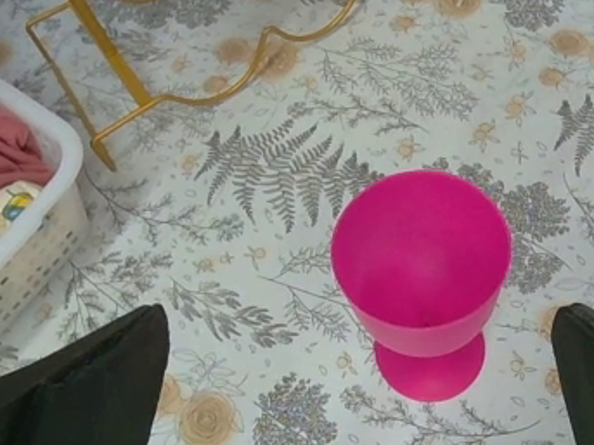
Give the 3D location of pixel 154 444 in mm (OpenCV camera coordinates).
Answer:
(-95, 151, 468)

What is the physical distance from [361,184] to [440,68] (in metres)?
0.129

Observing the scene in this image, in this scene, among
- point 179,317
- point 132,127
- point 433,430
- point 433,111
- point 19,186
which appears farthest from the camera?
point 132,127

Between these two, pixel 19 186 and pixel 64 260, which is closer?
pixel 19 186

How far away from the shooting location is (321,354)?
0.473 metres

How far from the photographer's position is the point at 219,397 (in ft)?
1.554

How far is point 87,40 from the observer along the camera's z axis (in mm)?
663

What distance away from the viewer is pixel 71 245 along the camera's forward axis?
1.749ft

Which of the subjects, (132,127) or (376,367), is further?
(132,127)

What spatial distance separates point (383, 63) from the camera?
58.0cm

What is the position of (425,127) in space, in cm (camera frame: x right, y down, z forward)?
(10.4, -7.7, 54.2)

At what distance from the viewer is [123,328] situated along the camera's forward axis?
13.1cm

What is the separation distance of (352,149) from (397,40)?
4.62 inches

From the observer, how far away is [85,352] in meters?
0.117

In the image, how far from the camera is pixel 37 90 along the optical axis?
2.115ft

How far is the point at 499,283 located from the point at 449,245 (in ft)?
0.249

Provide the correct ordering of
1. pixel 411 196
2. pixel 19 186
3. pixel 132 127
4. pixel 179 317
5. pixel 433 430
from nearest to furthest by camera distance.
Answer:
1. pixel 411 196
2. pixel 433 430
3. pixel 19 186
4. pixel 179 317
5. pixel 132 127

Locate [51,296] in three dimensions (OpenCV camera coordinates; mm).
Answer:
(-187, 57, 539)

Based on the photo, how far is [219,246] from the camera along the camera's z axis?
529mm

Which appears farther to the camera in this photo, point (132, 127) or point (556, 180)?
point (132, 127)

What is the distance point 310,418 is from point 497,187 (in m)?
0.219

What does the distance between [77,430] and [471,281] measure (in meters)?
0.290

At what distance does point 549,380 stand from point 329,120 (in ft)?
0.883
